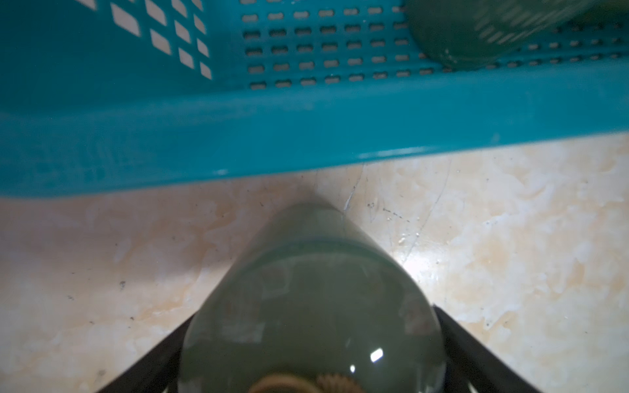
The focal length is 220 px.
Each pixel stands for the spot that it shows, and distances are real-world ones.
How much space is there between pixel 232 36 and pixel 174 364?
152mm

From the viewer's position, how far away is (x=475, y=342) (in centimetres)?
7.2

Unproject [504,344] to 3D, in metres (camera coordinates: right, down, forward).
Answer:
(0.145, 0.106, 0.167)

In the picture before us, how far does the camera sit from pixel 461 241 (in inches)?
6.18

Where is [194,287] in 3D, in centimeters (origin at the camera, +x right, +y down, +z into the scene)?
(-7.8, 5.6, 14.5)

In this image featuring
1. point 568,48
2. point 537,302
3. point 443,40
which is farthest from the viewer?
point 537,302

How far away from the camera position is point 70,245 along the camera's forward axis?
0.448 feet

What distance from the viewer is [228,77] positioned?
0.433 feet

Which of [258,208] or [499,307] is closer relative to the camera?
[258,208]

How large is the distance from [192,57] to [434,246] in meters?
0.18

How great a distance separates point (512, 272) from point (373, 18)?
0.632 ft

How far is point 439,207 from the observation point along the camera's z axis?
15.3cm

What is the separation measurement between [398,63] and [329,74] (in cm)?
4.5

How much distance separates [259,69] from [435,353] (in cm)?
15.2

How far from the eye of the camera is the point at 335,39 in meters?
0.14

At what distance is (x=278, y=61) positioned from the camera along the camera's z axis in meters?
0.13

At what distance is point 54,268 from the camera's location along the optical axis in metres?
0.14

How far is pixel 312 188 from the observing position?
14.5cm

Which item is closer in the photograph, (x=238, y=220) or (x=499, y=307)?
(x=238, y=220)

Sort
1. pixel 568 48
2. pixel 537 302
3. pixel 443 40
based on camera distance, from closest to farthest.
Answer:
pixel 443 40
pixel 568 48
pixel 537 302

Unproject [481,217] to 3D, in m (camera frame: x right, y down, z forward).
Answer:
(0.120, 0.014, 0.156)

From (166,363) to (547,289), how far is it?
0.24 m

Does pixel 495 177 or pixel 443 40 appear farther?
pixel 495 177
